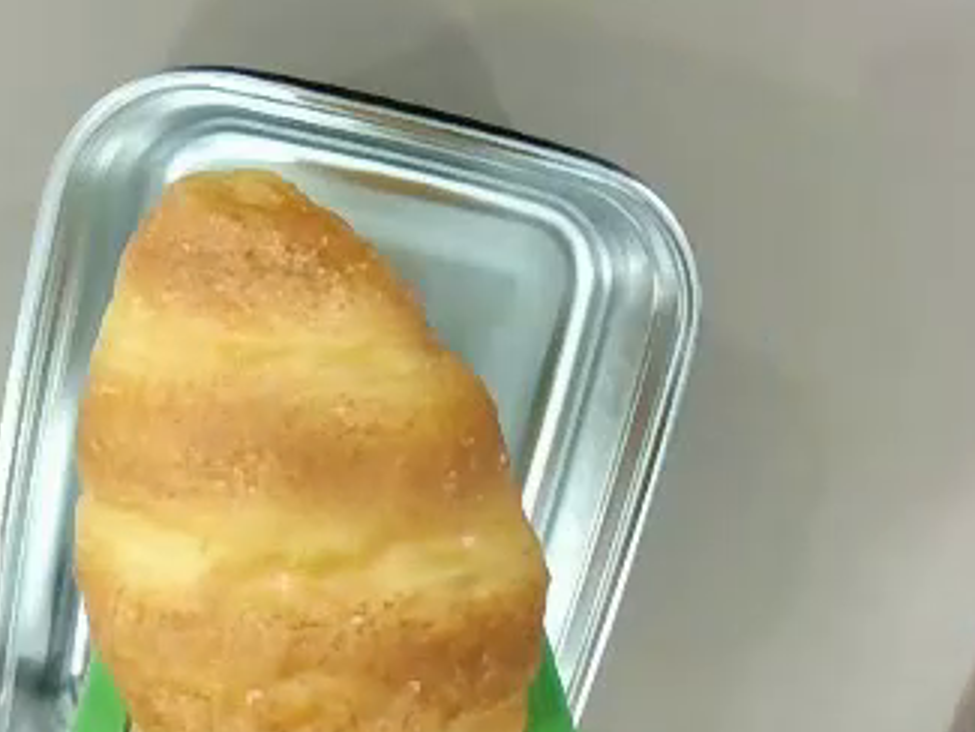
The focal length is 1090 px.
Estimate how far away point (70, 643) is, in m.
0.269
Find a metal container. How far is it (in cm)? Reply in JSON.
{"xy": [553, 268], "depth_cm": 24.8}
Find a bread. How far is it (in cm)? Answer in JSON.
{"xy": [313, 559], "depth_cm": 10.0}
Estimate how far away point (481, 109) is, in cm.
24.6
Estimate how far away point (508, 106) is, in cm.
24.6
